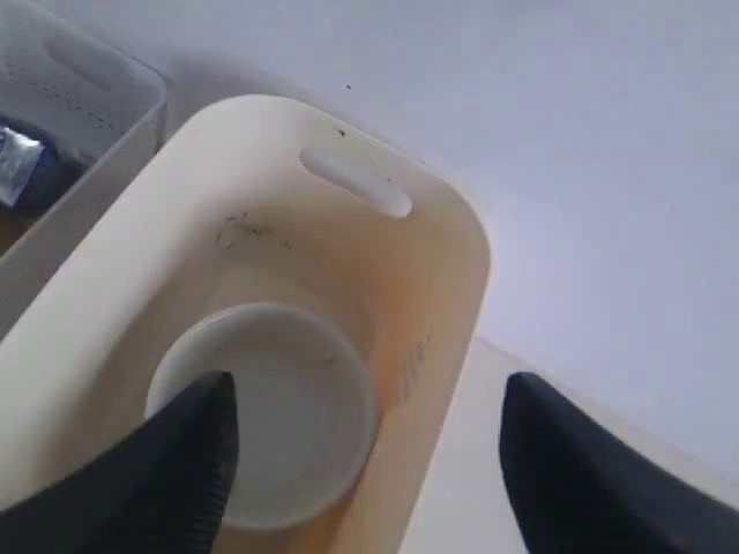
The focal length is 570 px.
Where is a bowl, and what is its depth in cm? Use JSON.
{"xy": [277, 391], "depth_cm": 37.1}
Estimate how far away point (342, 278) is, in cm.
43.1
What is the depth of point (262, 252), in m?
0.424
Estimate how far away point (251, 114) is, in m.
0.315
